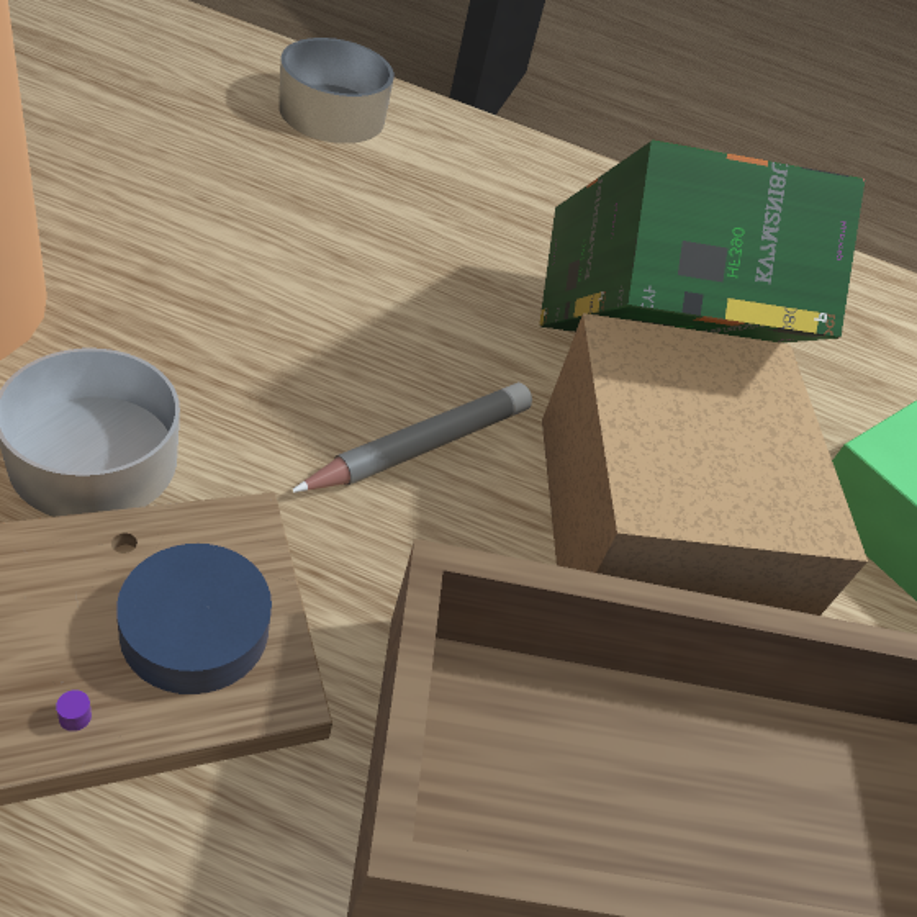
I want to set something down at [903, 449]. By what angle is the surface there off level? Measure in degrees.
0

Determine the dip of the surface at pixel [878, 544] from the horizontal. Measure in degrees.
90

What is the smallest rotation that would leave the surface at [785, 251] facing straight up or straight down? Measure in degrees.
45

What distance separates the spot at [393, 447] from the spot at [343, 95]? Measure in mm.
197

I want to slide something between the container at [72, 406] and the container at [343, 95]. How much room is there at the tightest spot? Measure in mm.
186

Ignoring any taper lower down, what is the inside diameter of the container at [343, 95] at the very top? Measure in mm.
48

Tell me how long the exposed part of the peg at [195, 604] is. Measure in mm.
12

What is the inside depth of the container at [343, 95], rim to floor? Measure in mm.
22

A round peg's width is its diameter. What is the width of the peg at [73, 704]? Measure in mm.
8

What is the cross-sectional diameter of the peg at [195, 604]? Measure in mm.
39

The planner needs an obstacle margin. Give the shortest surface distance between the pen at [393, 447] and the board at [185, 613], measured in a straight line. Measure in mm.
7

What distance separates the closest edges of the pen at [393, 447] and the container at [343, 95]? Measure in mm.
168

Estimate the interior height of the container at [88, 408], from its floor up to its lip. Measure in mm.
20

